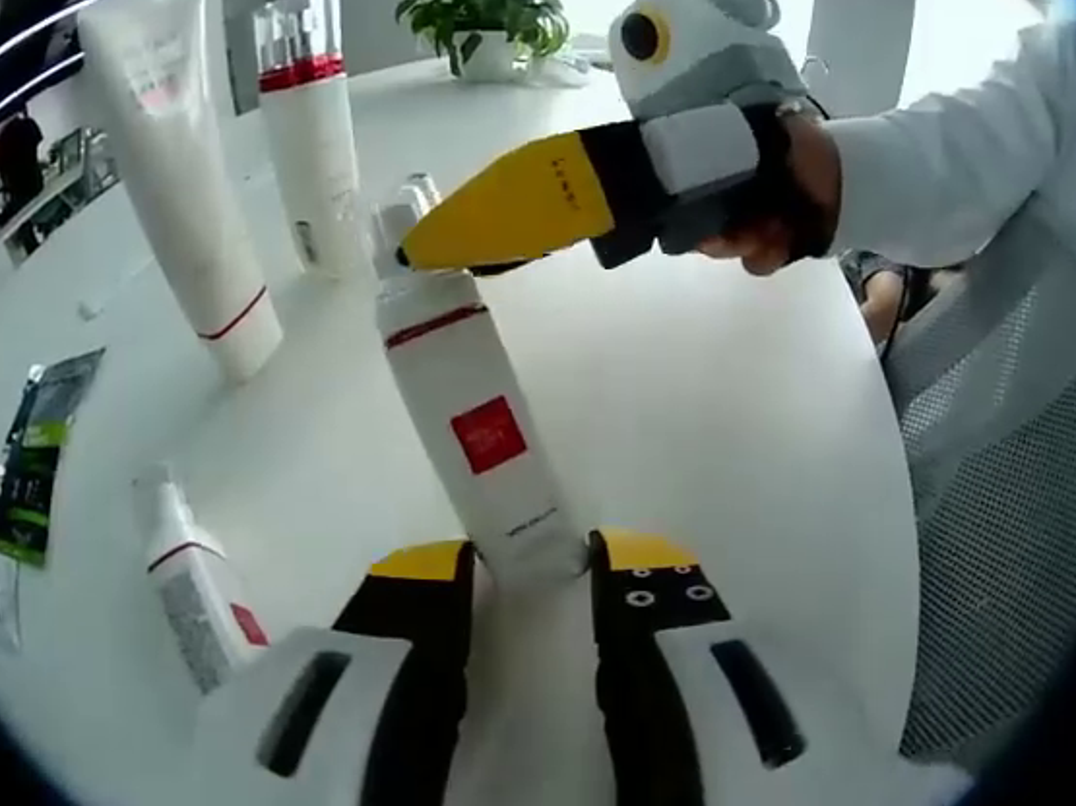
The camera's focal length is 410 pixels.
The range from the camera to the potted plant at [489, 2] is 24.6 in.
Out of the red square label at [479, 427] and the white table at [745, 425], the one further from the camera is the white table.
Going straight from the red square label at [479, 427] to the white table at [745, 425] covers 5.2 in.
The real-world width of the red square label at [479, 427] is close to 0.6 in.
